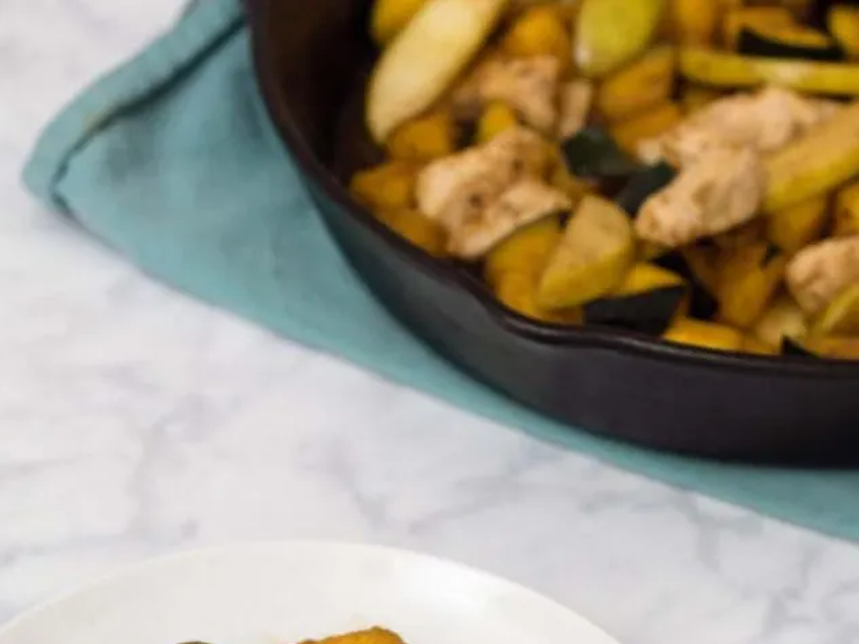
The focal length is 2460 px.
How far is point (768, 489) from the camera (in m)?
0.691
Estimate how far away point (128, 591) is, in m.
0.620
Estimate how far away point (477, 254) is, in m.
0.718
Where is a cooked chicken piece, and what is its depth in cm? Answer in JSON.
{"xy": [738, 127], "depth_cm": 73.5}
